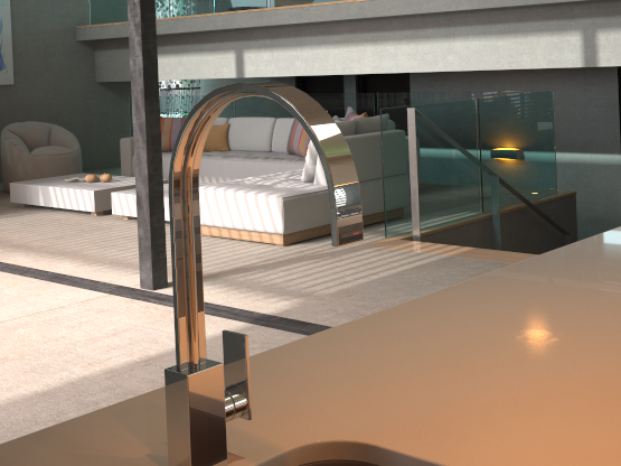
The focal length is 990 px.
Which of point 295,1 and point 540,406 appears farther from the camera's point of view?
point 295,1

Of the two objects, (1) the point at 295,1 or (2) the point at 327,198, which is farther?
(1) the point at 295,1

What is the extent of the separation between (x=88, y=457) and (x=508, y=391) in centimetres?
56

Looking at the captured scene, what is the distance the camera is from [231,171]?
10.1m

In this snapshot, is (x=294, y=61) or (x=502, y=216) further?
(x=294, y=61)

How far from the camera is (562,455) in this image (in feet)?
3.91

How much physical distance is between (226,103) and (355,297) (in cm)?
478

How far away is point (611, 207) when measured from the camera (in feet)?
34.6

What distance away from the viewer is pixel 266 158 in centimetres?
989

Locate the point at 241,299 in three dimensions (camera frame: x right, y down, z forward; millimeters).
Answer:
(-403, 378, 5853)

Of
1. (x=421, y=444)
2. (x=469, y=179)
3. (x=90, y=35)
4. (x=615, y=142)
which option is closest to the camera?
(x=421, y=444)

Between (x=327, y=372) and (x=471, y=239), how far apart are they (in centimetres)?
691

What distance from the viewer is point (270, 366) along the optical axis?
5.09 ft

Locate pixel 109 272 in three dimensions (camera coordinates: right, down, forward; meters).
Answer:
(-1.36, 0.26, 6.74)

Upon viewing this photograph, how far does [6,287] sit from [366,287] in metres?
2.36

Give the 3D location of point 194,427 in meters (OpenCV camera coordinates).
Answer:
(-0.13, 0.21, 1.14)

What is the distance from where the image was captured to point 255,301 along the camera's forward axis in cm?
579

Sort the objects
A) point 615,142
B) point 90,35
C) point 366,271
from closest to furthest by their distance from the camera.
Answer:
point 366,271 → point 615,142 → point 90,35

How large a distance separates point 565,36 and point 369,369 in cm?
780

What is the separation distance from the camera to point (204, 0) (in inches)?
457

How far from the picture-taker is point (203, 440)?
115 cm

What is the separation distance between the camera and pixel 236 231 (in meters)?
7.71

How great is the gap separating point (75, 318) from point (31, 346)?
21.3 inches
